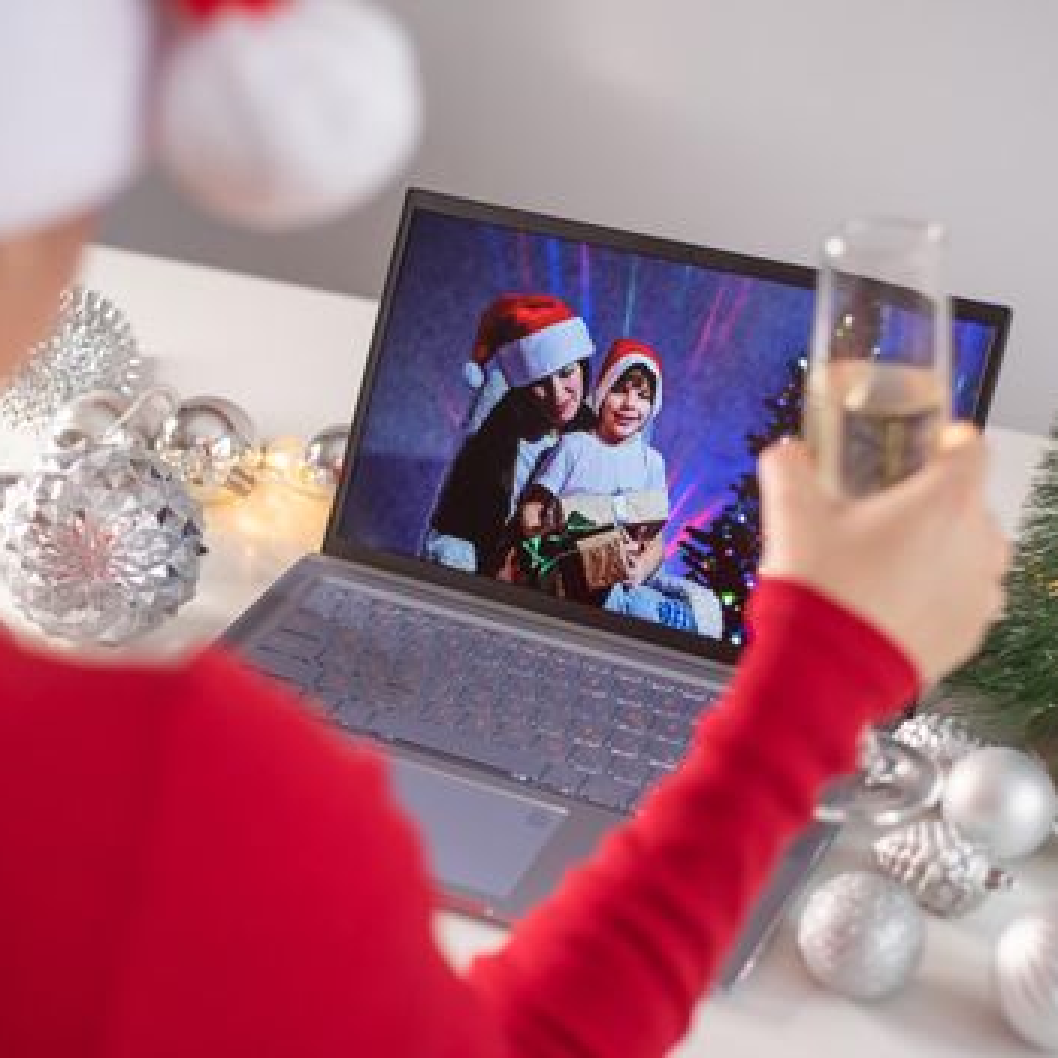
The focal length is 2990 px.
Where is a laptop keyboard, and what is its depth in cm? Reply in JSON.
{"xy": [485, 696], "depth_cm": 140.4}
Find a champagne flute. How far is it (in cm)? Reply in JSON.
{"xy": [878, 430], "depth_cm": 110.4}
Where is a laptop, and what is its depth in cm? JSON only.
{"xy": [551, 590], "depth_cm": 146.4}
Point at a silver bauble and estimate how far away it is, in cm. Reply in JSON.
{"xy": [101, 545], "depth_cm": 141.6}
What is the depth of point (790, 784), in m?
1.057
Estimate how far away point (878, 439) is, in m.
1.102
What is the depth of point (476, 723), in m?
1.384
